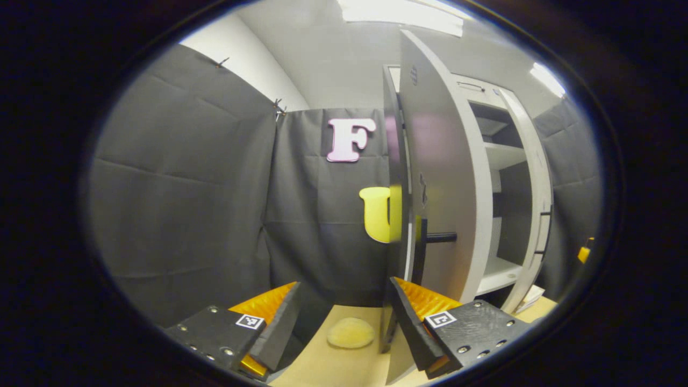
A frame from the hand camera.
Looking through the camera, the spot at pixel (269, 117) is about 1.003 m away.
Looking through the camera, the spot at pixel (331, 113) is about 1.085 m away.
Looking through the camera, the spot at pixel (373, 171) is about 0.933 m away.
